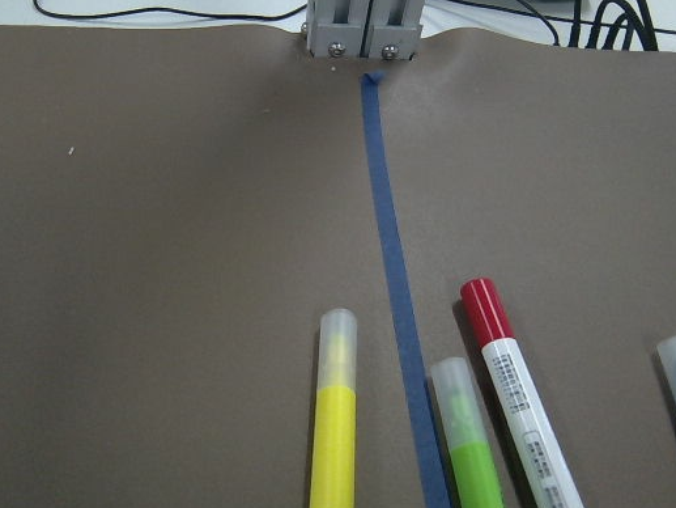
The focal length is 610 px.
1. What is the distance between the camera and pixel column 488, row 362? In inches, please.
Roughly 10.1 inches from the viewpoint.
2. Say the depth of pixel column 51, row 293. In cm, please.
Estimated at 25.9 centimetres.
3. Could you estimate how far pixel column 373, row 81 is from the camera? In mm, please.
369 millimetres or so.
